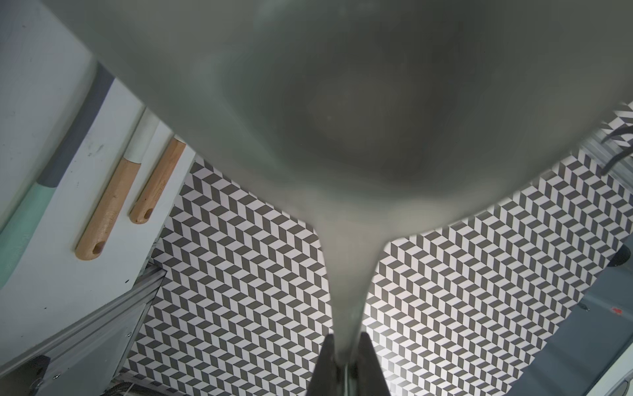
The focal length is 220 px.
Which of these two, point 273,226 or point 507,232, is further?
point 507,232

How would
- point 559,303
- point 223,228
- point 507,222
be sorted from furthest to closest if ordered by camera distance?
point 559,303 → point 507,222 → point 223,228

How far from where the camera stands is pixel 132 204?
313mm

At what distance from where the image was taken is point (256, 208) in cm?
48.2

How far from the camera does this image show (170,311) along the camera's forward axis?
51.1 cm

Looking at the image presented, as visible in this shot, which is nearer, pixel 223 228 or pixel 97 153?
pixel 97 153

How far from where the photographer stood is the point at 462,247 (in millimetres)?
540

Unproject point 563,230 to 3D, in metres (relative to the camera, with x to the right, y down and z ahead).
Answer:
(0.579, 0.044, 0.555)

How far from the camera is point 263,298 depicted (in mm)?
522

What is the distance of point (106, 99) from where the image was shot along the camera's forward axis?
0.692ft

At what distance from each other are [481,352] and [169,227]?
2.740ft

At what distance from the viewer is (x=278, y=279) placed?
51.5 centimetres

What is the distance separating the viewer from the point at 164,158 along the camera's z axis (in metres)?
0.316

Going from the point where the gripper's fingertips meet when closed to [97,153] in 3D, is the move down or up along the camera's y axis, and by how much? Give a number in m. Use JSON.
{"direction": "up", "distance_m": 0.106}

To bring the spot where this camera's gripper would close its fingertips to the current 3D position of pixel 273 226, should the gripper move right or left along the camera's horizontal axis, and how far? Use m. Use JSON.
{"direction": "left", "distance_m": 0.134}

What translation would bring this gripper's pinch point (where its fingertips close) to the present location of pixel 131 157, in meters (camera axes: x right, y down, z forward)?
(-0.241, -0.110, 0.166)

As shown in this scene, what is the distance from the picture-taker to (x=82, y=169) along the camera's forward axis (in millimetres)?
222

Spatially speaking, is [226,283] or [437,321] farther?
[437,321]

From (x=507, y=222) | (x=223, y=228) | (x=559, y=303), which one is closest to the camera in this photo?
(x=223, y=228)

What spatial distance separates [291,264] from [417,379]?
46.1 cm

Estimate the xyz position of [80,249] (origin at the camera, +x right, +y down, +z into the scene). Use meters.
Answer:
(-0.304, 0.043, 0.264)

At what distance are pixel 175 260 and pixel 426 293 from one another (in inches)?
23.33

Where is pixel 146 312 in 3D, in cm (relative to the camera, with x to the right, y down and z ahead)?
(-42.5, 21.6, 49.9)

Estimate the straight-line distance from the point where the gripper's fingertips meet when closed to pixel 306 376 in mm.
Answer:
599

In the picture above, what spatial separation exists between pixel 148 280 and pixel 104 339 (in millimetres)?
105

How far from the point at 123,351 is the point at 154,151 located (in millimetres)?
489

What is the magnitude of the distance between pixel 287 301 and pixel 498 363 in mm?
608
